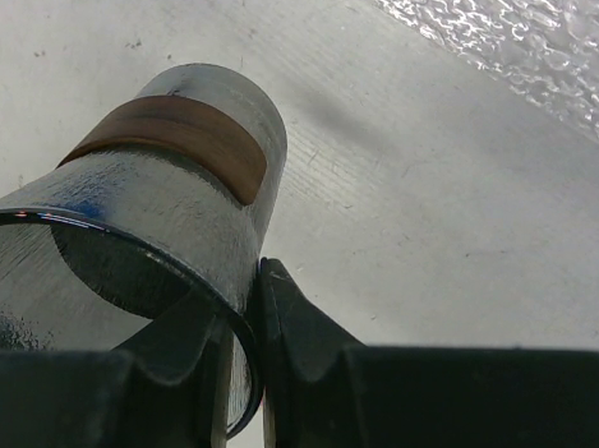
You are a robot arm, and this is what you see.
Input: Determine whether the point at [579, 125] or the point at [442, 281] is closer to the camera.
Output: The point at [579, 125]
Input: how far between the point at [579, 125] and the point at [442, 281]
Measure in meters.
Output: 0.107 m
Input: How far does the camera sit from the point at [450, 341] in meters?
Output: 0.309 m
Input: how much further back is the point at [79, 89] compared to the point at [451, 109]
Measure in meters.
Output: 0.063 m
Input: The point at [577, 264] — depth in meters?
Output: 0.274 m
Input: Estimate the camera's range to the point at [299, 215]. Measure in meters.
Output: 0.312 m
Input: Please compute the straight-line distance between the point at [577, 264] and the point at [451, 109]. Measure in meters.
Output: 0.104 m
